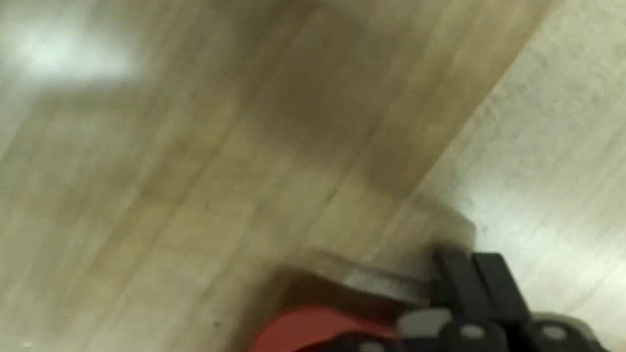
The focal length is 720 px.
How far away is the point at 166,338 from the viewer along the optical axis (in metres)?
0.171

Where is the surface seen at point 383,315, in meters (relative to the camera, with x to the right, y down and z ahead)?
(0.018, 0.035, 0.177)

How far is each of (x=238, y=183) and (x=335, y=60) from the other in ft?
0.113

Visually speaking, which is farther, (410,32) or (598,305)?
(598,305)

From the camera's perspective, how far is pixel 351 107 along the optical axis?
158 mm

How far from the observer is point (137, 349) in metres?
0.171

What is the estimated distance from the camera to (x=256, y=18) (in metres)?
0.150

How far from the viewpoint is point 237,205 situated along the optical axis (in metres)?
0.162

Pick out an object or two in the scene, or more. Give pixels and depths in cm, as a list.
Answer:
- red lid (296, 331): 16.6 cm

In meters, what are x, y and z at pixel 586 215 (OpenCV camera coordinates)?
(0.068, 0.010, 0.175)

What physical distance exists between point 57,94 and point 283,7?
1.93 inches

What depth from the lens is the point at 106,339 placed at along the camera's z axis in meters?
0.169

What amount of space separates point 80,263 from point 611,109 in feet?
0.416

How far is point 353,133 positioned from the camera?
16.0cm

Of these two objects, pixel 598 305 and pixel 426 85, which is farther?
pixel 598 305

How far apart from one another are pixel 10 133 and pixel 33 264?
0.098ft

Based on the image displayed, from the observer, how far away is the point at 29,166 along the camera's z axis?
0.504 ft
